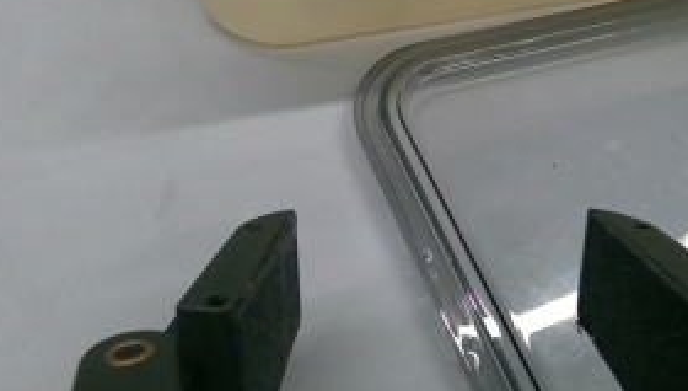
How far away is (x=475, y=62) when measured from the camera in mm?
166

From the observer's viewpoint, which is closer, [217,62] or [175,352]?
[175,352]

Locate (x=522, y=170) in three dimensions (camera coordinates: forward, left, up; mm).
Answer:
(144, -49, 7)

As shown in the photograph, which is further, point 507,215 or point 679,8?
point 679,8

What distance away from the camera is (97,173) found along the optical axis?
141mm

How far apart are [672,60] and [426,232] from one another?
0.110 meters

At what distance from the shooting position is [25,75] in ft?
0.522

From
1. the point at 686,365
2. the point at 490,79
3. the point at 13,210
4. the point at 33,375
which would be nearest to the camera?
the point at 686,365

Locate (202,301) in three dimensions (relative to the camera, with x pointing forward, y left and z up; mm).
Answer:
(68, 18, -13)

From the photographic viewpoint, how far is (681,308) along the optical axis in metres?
0.061

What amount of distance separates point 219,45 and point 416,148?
0.228 ft

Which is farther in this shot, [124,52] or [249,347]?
[124,52]

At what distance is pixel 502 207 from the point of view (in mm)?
137

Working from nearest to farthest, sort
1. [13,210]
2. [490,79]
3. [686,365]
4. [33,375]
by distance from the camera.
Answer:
1. [686,365]
2. [33,375]
3. [13,210]
4. [490,79]

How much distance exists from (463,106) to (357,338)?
77 millimetres

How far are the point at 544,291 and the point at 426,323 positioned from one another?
0.100ft

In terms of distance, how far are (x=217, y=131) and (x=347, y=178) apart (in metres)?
0.038

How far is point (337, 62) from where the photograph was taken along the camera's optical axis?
0.165 meters

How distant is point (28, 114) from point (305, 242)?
8.5cm

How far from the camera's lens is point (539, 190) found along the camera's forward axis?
5.52 inches

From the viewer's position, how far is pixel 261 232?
88 millimetres

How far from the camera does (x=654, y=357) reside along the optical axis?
66 mm

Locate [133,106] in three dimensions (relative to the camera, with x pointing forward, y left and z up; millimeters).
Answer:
(153, 58, 24)
